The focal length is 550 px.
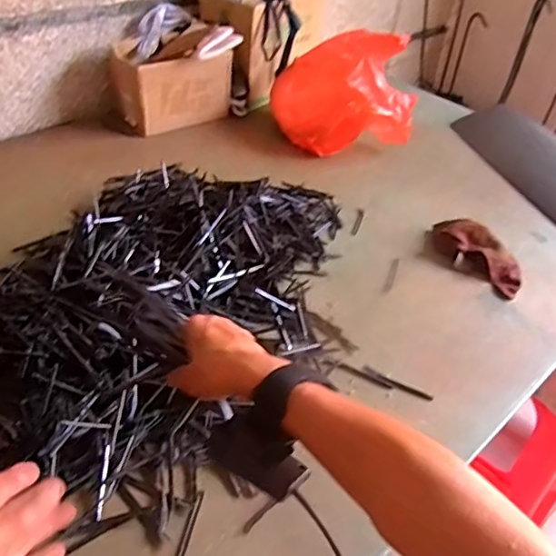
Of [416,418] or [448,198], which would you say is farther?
[448,198]

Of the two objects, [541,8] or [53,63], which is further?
[541,8]

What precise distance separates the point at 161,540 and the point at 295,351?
0.289m

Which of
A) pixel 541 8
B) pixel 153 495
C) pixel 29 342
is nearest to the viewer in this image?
pixel 153 495

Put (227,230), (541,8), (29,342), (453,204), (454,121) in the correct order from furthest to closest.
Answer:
(541,8)
(454,121)
(453,204)
(227,230)
(29,342)

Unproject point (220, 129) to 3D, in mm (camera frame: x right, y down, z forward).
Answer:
(-130, -335, 1236)

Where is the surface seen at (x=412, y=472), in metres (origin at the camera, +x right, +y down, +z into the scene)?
(0.076, 0.109, 0.307)

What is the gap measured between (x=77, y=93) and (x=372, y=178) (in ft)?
2.199

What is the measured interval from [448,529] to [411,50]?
1.851 m

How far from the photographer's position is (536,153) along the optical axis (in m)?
1.138

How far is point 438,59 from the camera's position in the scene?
1.870 m

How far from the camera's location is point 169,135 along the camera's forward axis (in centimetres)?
118.9

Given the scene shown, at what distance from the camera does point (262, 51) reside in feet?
4.023

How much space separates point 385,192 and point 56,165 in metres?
0.620

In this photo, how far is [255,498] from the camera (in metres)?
0.575

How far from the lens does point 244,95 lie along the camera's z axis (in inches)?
49.90

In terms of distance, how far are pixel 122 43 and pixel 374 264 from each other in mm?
740

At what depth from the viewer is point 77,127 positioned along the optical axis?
3.941 feet

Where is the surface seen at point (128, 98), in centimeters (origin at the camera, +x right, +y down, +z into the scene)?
(-31.5, -37.8, 115.4)

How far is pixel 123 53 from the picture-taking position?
1145 mm

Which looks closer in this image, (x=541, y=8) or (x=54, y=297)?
(x=54, y=297)

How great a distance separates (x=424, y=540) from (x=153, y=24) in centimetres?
119.2

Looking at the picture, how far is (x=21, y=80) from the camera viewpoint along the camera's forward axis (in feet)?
3.628
